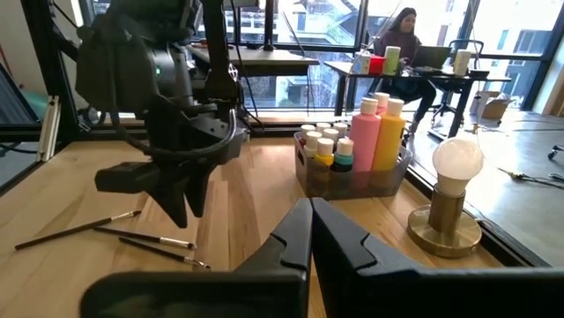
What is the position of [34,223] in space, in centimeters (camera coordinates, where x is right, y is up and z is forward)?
(-36.2, -9.3, 40.5)

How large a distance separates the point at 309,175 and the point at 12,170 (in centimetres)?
55.5

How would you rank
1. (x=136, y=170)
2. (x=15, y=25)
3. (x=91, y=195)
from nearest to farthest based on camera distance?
(x=136, y=170)
(x=91, y=195)
(x=15, y=25)

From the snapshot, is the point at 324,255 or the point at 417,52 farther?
the point at 417,52

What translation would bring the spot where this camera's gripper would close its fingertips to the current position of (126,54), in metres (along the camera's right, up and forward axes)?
(-0.140, 0.102, 0.118)

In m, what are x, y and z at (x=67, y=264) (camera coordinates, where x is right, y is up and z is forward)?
(-0.267, -0.128, 0.342)

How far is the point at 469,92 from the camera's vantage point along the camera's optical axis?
2.853 meters

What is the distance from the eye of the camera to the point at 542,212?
2013 mm

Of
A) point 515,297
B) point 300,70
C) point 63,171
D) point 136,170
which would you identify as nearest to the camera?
point 515,297

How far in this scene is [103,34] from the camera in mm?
222

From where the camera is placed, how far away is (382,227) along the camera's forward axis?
1.457 ft

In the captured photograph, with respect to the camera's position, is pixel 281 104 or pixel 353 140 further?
pixel 281 104

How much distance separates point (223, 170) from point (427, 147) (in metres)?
2.981

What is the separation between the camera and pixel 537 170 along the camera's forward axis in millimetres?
2634

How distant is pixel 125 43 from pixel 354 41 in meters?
3.709

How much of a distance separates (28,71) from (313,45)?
119.86 inches

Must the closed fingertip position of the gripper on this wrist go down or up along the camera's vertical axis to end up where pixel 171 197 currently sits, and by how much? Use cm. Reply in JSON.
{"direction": "down", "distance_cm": 2.5}

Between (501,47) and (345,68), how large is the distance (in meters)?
2.794

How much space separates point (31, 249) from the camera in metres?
0.360

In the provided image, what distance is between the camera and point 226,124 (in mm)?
335

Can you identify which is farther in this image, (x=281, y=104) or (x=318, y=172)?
(x=281, y=104)

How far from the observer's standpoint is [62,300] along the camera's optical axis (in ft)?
0.981

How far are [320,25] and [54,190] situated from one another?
11.399ft

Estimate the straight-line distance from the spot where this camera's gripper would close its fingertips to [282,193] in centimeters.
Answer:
41.0

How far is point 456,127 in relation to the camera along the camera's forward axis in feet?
10.198

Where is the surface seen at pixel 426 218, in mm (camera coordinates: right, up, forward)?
(211, -91, 431)

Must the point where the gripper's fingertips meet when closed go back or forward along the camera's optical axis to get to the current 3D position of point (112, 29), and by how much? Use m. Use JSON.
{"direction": "forward", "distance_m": 0.113}
